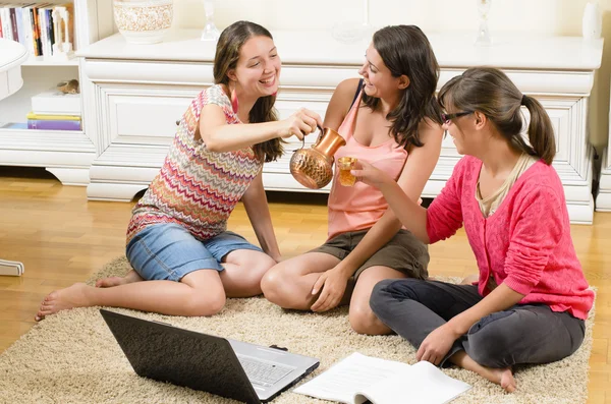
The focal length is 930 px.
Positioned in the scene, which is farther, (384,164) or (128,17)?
(128,17)

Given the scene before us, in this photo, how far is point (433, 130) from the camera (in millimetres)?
2445

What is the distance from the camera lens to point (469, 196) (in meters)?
2.21

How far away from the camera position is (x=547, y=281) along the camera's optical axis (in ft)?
6.90

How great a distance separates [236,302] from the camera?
2.59 m

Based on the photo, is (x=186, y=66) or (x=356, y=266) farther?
(x=186, y=66)

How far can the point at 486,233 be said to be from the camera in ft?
7.07

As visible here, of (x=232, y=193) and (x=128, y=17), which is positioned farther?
(x=128, y=17)

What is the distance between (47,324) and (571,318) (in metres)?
1.32

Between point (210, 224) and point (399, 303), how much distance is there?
0.68 metres

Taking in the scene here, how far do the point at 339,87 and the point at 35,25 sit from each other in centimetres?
178

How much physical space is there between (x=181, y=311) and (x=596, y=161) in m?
2.03

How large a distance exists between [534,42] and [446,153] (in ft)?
2.02

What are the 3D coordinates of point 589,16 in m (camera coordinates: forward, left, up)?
(3.60, -1.10, 0.72)

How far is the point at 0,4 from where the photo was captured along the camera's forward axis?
3941mm

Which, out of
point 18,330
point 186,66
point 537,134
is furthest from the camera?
point 186,66

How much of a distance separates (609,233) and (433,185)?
0.64 m

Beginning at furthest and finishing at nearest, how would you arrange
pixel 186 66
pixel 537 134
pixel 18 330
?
pixel 186 66
pixel 18 330
pixel 537 134

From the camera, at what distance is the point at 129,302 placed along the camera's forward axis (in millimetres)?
2500

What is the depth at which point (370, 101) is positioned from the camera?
2.51 meters

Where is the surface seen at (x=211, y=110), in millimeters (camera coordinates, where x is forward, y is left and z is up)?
(2412, 245, 238)

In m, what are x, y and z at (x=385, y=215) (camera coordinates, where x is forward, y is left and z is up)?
(2.42, -0.21, -0.03)

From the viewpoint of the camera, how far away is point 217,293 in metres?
2.47
